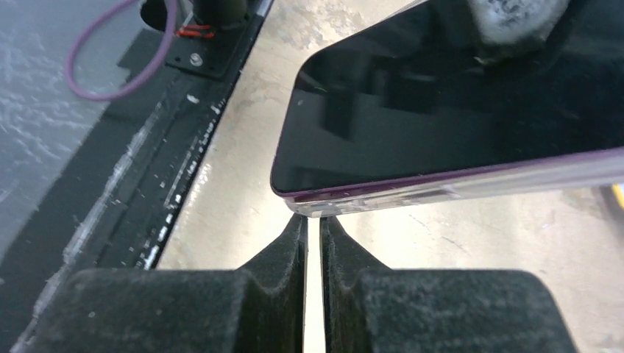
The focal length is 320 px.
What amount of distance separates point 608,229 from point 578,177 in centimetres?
40.5

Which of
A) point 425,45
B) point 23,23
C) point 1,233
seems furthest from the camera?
point 23,23

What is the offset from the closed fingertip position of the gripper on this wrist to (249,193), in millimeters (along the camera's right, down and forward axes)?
(-66, -4, 169)

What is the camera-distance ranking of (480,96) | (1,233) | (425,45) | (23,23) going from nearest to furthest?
(480,96)
(425,45)
(1,233)
(23,23)

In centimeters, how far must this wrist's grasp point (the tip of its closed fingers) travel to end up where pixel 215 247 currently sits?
17.4

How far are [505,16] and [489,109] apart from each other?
23mm

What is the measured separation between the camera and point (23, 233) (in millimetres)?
265

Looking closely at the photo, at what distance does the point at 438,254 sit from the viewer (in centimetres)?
31.7

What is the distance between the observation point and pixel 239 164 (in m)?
0.331

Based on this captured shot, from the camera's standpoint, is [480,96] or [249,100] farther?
[249,100]

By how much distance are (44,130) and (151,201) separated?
0.131 metres

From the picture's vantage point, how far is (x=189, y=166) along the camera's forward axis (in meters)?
0.318

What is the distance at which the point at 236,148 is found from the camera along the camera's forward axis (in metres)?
0.339

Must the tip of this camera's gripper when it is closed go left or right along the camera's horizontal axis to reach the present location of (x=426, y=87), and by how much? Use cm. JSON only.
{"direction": "right", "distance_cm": 3.4}

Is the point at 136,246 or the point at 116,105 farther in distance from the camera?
the point at 116,105

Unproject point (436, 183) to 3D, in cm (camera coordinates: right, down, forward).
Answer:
(3.1, 0.0, 8.2)

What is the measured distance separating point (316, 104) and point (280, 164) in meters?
0.027

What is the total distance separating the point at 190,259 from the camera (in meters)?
0.283

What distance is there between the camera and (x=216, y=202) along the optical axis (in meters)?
0.309

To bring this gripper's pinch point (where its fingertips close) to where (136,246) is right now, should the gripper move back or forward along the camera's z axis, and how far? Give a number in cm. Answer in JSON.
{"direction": "forward", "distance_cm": 12.7}

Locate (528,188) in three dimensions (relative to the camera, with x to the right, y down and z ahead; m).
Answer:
(0.049, 0.002, 0.073)

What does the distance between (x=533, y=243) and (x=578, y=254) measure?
51mm

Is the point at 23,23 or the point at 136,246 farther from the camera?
the point at 23,23

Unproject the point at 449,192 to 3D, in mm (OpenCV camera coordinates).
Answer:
(35, 3, 84)

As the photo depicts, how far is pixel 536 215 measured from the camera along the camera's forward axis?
13.91 inches

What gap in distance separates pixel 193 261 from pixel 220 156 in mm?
109

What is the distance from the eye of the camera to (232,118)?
355 mm
